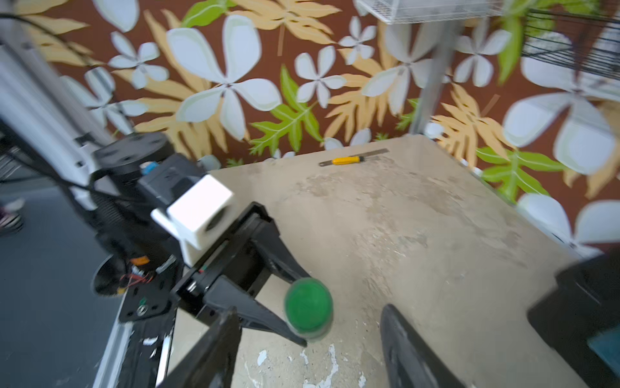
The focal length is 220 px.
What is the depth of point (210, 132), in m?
0.591
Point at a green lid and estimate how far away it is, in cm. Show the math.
Pixel: (308, 305)
Endpoints: (285, 310), (332, 300)
Apparent size = √((332 − 285)² + (310 − 300)²) = 48 px
True size ≈ 3.1 cm
Distance = focal length × true size ÷ apparent size = 220 × 3.1 ÷ 48 = 14.2 cm
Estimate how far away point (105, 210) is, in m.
0.229
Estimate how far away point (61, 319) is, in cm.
34.5
